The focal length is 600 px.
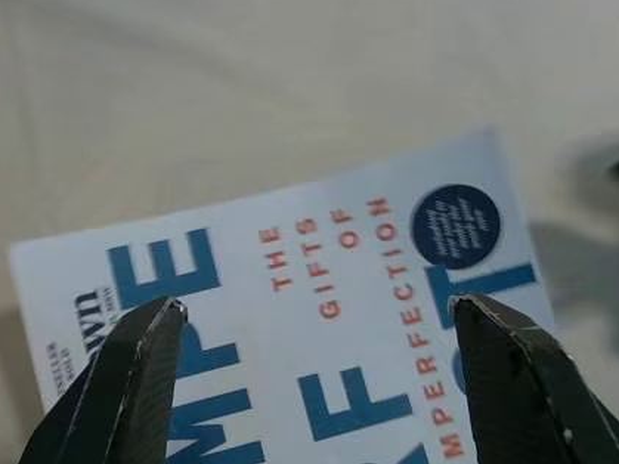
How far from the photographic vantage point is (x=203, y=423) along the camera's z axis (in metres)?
0.228

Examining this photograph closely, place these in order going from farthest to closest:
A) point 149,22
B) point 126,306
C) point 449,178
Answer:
point 149,22 → point 449,178 → point 126,306

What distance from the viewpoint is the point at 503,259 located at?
260mm

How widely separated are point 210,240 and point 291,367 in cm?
6.1

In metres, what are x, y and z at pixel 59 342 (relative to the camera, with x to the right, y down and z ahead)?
(-0.094, 0.042, 0.220)

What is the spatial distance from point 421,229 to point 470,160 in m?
0.039

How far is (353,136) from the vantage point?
0.348m

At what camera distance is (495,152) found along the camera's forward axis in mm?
270

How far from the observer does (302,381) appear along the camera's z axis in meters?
0.239

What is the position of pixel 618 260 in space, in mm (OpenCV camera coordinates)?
(156, 15, 310)

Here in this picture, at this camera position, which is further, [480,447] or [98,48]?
[98,48]

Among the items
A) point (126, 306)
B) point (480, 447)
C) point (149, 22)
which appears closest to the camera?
point (480, 447)

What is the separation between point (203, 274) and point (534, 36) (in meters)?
0.295

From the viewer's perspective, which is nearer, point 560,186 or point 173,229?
point 173,229

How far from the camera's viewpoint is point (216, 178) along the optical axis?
0.329 m

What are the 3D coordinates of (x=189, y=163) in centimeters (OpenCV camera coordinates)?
(-6.7, -3.8, 33.5)

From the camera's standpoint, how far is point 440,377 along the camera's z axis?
249 millimetres

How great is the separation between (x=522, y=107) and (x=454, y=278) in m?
0.160

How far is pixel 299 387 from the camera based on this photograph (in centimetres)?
23.8

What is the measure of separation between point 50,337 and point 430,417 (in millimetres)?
153

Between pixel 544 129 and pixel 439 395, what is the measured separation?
0.188m

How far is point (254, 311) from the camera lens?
24.2 centimetres
